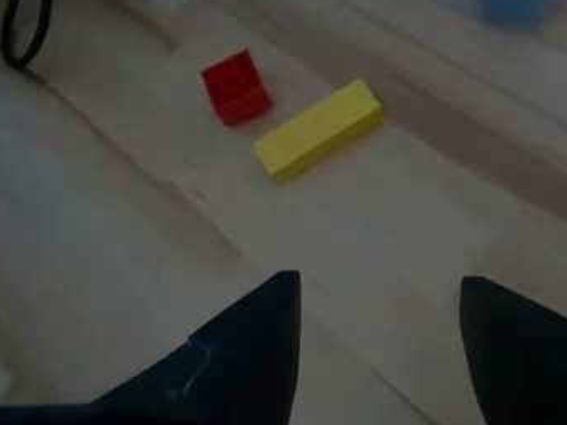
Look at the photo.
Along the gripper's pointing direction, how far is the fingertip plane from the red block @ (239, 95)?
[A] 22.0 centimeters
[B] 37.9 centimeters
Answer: A
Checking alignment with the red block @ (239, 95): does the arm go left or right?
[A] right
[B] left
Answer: B
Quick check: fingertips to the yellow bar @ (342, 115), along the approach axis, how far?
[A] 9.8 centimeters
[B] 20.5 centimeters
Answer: B
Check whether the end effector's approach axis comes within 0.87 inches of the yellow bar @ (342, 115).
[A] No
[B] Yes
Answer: B
